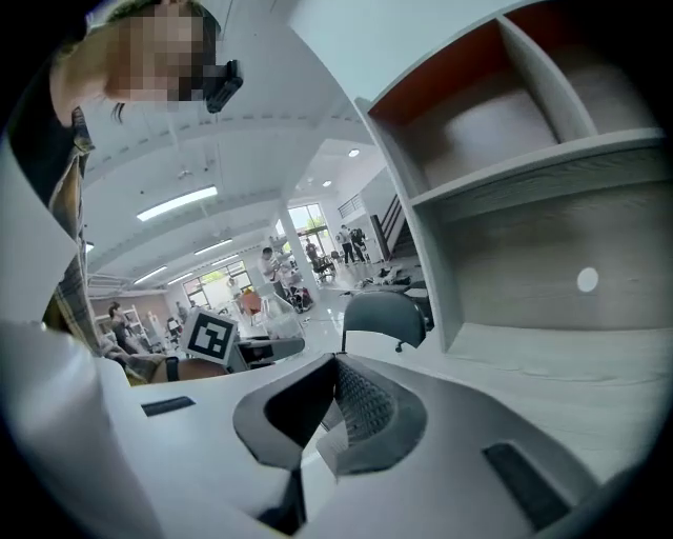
**Question:** Guess how far the spot at pixel 455,346 is from the lens. I need it in m. Leave out the unit.
**Answer:** 0.315

**Question:** Would the spot at pixel 444,175 be farther from the viewpoint than the spot at pixel 322,298? (yes/no)
**Answer:** no

**Question:** Camera distance of the spot at pixel 431,152, in m? Leave out the unit.
**Answer:** 0.262

**Question:** Quick one: the spot at pixel 307,238 nearer the lens than the spot at pixel 421,146? (yes/no)
**Answer:** no

**Question:** Find out if the spot at pixel 452,276 is farther than 0.1m from the camera
(yes/no)
**Answer:** yes

